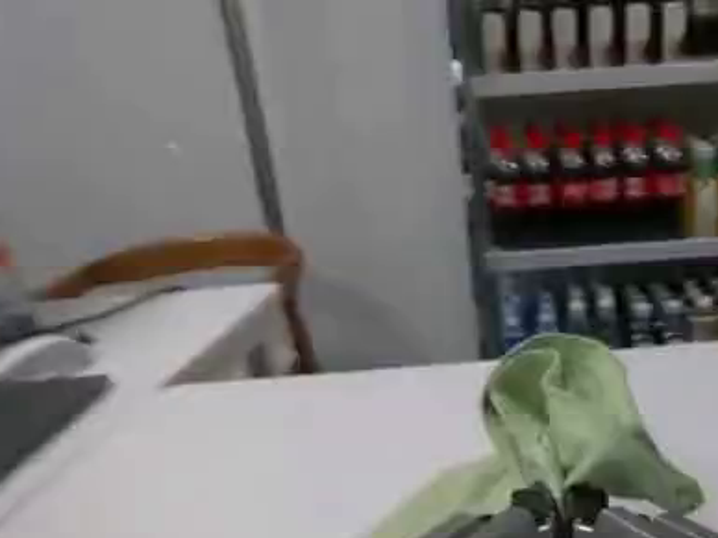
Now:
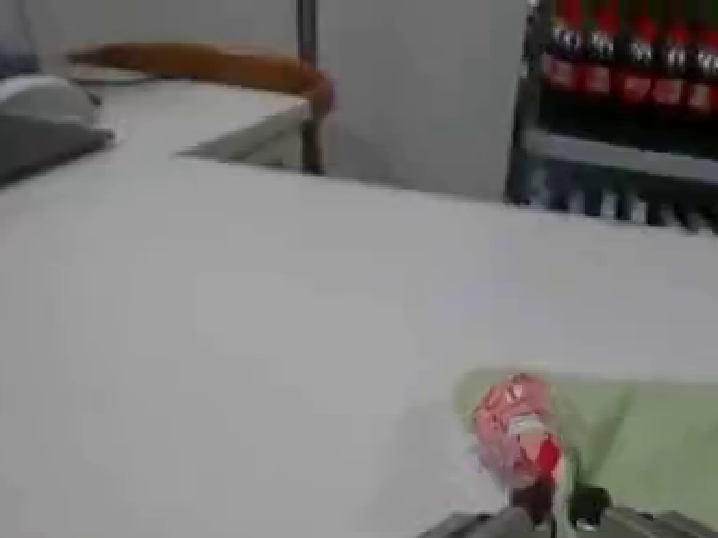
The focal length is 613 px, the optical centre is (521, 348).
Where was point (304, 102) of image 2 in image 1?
[276, 287]
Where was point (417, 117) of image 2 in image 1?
[384, 254]
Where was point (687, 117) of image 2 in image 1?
[627, 207]
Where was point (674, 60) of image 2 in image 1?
[603, 161]
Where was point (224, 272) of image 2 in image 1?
[227, 508]
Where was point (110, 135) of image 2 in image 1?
[106, 378]
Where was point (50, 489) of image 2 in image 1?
out of view
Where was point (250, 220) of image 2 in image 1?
[243, 441]
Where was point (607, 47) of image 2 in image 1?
[541, 164]
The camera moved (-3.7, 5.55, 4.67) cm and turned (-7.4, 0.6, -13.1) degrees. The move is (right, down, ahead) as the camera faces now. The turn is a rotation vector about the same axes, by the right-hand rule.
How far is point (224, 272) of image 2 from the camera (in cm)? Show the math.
Match in image 1: (227, 508)
Lens distortion: small
With the camera's turn undone = (227, 508) rotated by (7.4, -0.6, 13.1) degrees = (205, 357)
Parallax in y = 357 - 272 = 85 px
Pixels from centre = 357 - 348 = 9 px
Depth = (focal length × move down - pixels from centre × move ahead) / parallax = (613 × 5.55 - 9 × 4.67) / 85 = (3402.15 - 42.03) / 85 = 3360.12 / 85 = 39.5 cm
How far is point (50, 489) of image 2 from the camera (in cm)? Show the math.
Match in image 1: out of view, so can't triangulate
Estimated depth ≈ 22.1 cm
